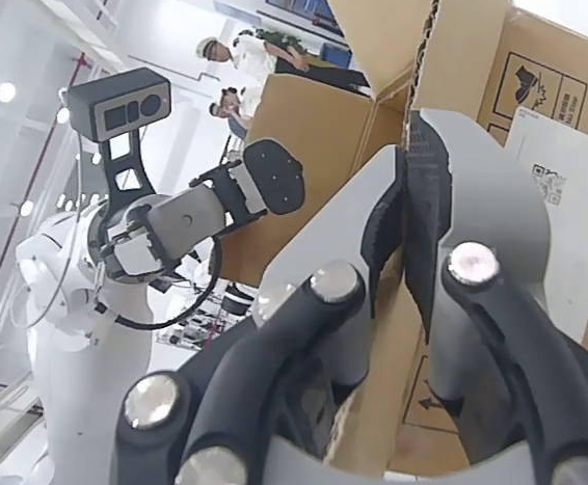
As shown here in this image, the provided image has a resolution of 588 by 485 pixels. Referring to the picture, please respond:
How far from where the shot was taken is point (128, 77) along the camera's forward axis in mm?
384

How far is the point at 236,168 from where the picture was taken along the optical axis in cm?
38.8

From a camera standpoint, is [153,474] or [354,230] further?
[354,230]

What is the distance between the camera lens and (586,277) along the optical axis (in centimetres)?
21.2

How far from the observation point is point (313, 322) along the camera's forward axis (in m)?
0.085

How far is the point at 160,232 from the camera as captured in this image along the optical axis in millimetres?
363

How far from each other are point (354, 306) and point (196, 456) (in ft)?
0.102

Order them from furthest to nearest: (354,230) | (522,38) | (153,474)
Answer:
1. (522,38)
2. (354,230)
3. (153,474)

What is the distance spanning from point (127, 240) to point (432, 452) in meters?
0.245

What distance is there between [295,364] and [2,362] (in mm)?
8191

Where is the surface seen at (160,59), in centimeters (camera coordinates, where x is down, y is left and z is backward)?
(-235.4, 178.7, -666.8)

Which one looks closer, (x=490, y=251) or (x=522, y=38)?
(x=490, y=251)

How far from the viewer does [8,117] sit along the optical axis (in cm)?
625.2

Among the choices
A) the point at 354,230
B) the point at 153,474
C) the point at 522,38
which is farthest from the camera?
the point at 522,38

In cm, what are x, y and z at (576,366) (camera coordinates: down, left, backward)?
(1.9, -4.0, -7.0)

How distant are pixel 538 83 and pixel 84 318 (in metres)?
0.425

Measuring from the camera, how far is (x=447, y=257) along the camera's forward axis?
0.279 feet

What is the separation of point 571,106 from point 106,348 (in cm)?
44.6

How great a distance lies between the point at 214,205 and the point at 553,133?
0.847 ft

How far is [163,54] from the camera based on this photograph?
664.5 centimetres

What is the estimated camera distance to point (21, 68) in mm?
6105

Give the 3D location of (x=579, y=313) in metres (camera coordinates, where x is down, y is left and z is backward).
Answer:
(0.035, -0.127, -0.215)
